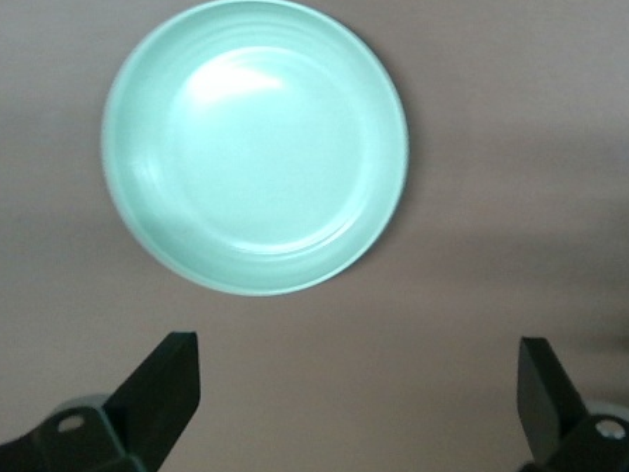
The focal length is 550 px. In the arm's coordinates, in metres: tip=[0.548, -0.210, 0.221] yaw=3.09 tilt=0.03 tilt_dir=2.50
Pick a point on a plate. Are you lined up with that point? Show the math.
Plate: pixel (253, 143)
Spot straight below the gripper: (370, 221)
Gap right in the image ~ -0.080 m
Gap up in the image ~ 0.055 m
Image right, in the arm's axes = (cos(yaw), sin(yaw)) = (cos(3.09), sin(3.09)) = (-0.999, 0.052)
Image up, in the arm's axes = (-sin(yaw), cos(yaw)) = (-0.052, -0.999)
Move = gap right * image right + gap up * image up = -0.080 * (-0.999, 0.052) + 0.055 * (-0.052, -0.999) = (0.077, -0.059) m
Goal = tip + move = (0.548, -0.210) + (0.077, -0.059) = (0.625, -0.269) m
Distance to move = sqrt(0.077**2 + (-0.059)**2) = 0.097 m
Lined up (within 0.02 m)? 0.097 >= 0.02, so no
